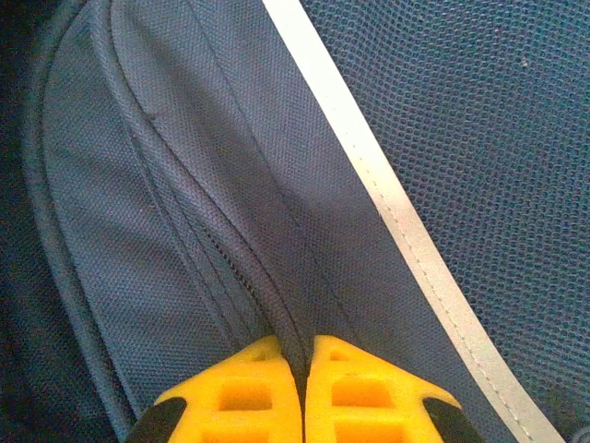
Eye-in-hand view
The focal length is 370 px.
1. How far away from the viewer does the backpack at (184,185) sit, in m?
0.090 m
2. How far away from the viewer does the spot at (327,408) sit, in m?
0.060 m
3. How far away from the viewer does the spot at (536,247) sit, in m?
0.094 m
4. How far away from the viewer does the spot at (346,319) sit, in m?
0.101 m
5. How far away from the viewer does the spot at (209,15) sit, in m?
0.099 m
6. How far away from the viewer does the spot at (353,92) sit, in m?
0.096 m
